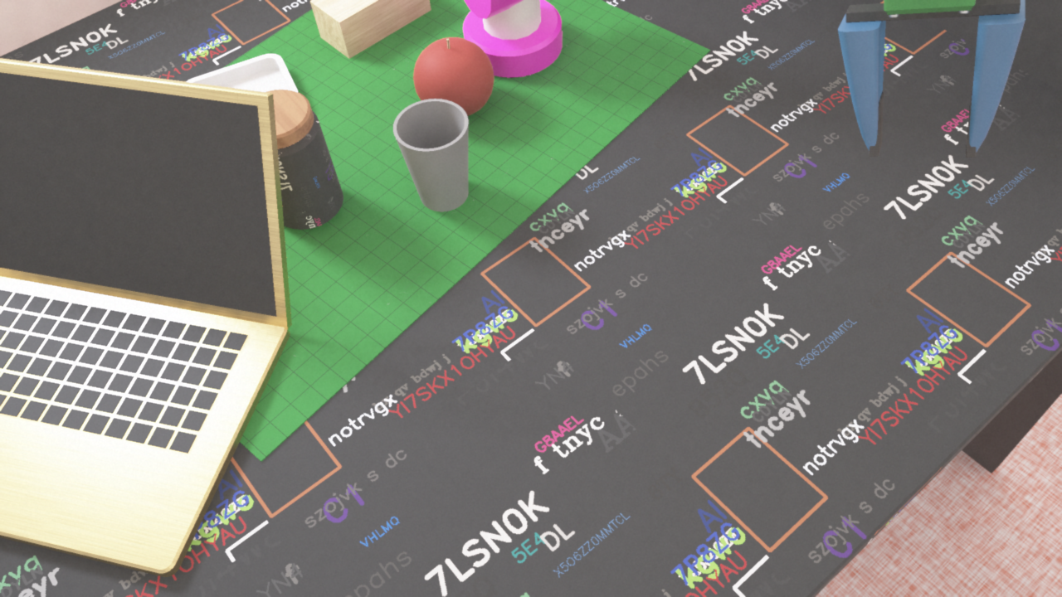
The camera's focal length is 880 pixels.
What's the as-the-crow-flies distance from the laptop located at 131,303 to the jar located at 304,164?
A: 194 mm B: 346 mm
Answer:
A: 194 mm
From the camera's point of view, which is nearer: the cup located at 440,164 or the spot at 383,106?
A: the spot at 383,106 B: the cup located at 440,164
Answer:
B: the cup located at 440,164
Please compute the straight-line distance between the cup located at 440,164 and the spot at 475,31.
A: 417 mm B: 229 mm
Answer:
B: 229 mm
Estimate how far the spot at 5,162 lies from the spot at 956,95 in the physical scene.
A: 9157 mm B: 878 mm C: 1918 mm D: 4191 mm
Answer:
B: 878 mm
please estimate depth for the laptop located at 131,303
A: 391 mm B: 763 mm
Answer:
B: 763 mm
